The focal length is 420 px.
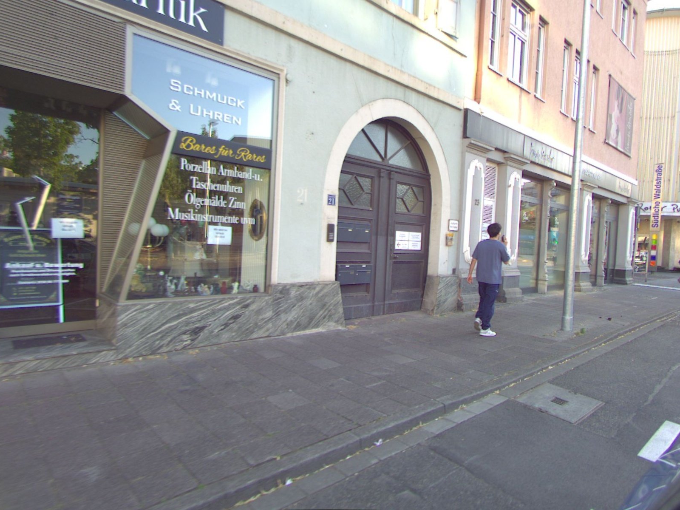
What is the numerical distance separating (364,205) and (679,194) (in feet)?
103

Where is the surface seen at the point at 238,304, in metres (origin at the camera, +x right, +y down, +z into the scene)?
(-1.21, 0.57, 5.02)

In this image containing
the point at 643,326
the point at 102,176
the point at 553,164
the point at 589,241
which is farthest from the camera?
the point at 589,241

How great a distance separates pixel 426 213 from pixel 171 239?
453 cm

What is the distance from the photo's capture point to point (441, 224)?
800 centimetres

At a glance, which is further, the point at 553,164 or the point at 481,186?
the point at 553,164

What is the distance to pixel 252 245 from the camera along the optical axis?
5813 mm

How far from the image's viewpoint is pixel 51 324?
456 centimetres

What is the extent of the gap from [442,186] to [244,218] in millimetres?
4290

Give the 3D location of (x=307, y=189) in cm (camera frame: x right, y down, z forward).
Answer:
(-44, -86, 576)

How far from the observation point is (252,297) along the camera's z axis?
519 centimetres

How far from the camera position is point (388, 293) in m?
7.33

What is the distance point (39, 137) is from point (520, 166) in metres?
10.4

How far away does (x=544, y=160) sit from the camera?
10509 mm

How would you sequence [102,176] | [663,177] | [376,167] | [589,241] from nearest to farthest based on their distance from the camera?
[102,176] < [376,167] < [589,241] < [663,177]

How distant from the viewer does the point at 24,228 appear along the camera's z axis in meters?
4.57

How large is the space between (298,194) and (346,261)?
152 cm

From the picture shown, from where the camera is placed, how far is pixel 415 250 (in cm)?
786

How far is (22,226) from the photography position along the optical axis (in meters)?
4.65

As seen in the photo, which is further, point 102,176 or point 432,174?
point 432,174

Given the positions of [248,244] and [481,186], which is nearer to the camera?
[248,244]

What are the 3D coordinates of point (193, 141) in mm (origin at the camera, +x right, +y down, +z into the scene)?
(-1611, -1198, 4582)

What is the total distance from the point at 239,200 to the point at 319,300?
1789mm
